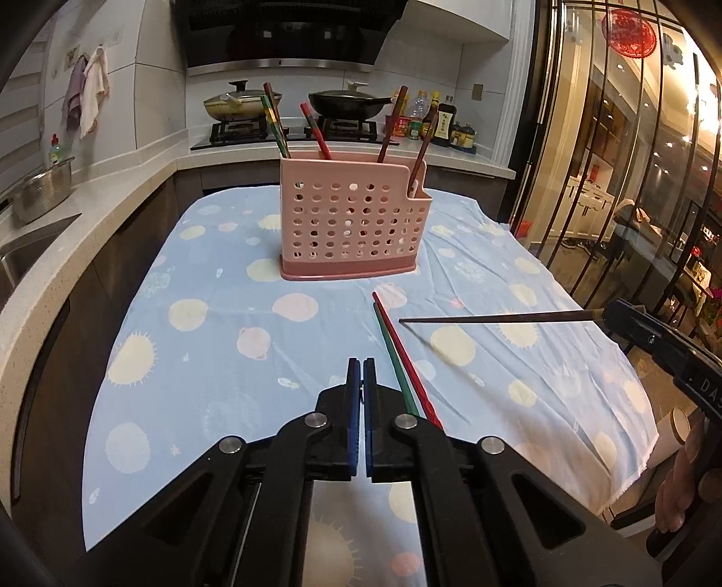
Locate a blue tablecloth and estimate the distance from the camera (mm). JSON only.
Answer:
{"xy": [226, 339], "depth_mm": 248}

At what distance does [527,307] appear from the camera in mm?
352

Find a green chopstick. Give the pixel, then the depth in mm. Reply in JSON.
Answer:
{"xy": [393, 357], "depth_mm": 259}

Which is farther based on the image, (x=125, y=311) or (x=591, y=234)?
(x=591, y=234)

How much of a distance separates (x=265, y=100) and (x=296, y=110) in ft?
3.736

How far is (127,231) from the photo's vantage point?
41.1 cm

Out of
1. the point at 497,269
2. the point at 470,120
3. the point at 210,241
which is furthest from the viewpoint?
the point at 470,120

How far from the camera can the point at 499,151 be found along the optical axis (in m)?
1.064

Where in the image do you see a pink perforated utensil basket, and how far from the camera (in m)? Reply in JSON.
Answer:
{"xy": [352, 230], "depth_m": 0.314}

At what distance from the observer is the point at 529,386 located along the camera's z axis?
244mm

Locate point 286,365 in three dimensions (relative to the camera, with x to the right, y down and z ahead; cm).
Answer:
(-6.7, 6.5, 23.7)

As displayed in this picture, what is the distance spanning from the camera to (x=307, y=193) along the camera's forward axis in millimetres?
272

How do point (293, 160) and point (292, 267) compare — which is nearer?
point (293, 160)

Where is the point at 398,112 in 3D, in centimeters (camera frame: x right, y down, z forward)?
(4.5, -22.4, 29.1)

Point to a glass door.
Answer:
[632,181]

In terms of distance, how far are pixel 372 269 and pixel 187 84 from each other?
1.375 meters

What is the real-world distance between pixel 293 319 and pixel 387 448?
0.736ft

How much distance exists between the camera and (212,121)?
1.026m

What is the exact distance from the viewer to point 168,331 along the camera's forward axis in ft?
0.785

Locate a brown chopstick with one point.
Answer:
(497, 319)

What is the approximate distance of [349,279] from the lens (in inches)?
13.80

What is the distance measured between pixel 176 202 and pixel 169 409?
796 mm
